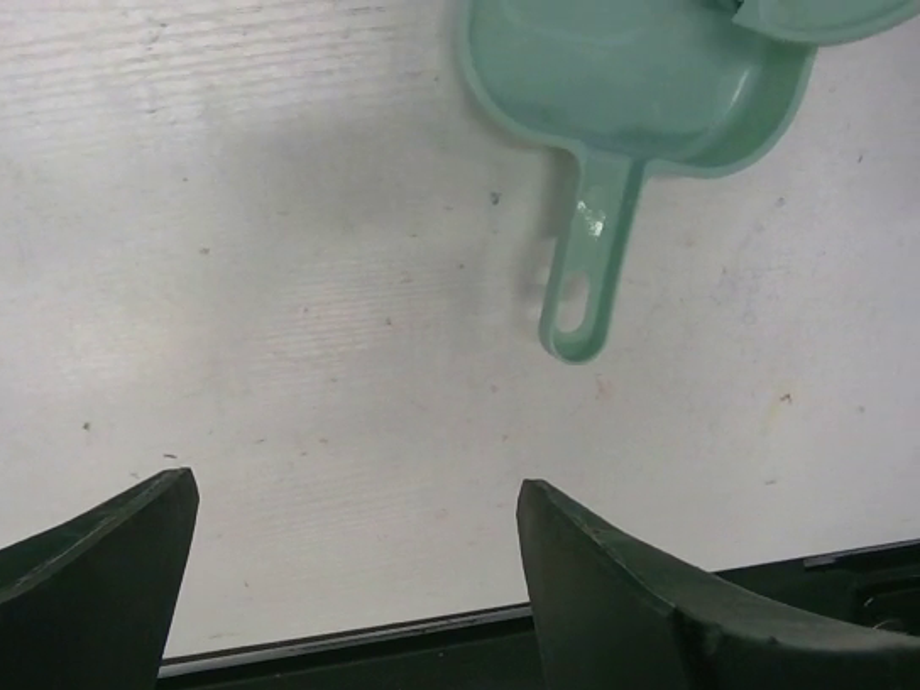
Prompt: Could you say whether the handle @ x=609, y=185 or the mint-green dustpan @ x=646, y=88 is closer to the end effector tips?
Response: handle

